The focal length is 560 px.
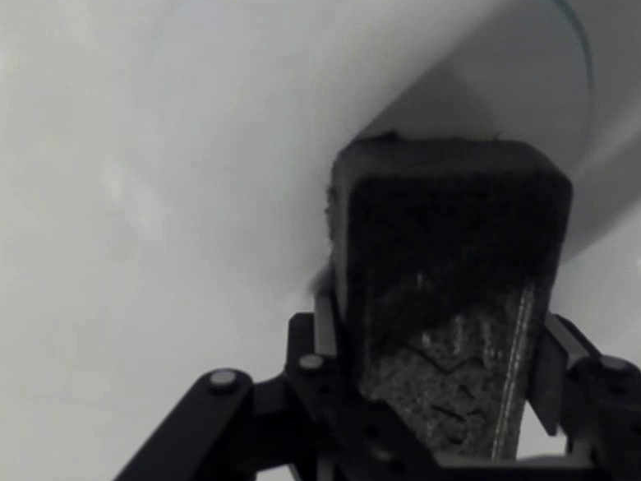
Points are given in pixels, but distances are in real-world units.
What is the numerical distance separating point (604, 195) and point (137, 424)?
0.158 metres

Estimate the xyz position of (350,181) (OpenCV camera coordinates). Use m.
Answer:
(0.007, -0.013, 0.124)

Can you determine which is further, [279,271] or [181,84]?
[279,271]

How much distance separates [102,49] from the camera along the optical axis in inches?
4.99

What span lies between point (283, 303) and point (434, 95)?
0.071 m

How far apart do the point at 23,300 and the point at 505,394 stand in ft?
0.425

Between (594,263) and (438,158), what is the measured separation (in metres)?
0.076

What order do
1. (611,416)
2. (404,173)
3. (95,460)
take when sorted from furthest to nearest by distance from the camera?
(95,460) > (404,173) > (611,416)

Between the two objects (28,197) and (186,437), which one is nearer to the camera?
(186,437)

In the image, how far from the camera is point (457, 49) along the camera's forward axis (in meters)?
0.140

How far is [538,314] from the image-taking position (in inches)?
5.34

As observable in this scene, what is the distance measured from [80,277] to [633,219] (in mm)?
159

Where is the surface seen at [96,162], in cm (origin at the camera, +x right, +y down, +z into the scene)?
(-5.6, -1.9, 14.0)

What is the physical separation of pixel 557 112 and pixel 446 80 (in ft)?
0.110

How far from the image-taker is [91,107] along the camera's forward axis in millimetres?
133

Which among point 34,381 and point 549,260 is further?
point 34,381

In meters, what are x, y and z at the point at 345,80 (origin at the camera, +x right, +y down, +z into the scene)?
(0.006, -0.039, 0.140)

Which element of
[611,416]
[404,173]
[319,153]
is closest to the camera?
[611,416]

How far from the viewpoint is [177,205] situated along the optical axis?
0.149m

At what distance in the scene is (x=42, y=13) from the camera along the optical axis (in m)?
0.119

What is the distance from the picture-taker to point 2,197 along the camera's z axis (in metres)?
0.137

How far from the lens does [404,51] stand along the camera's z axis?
0.139 m

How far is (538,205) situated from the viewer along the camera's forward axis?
0.125m
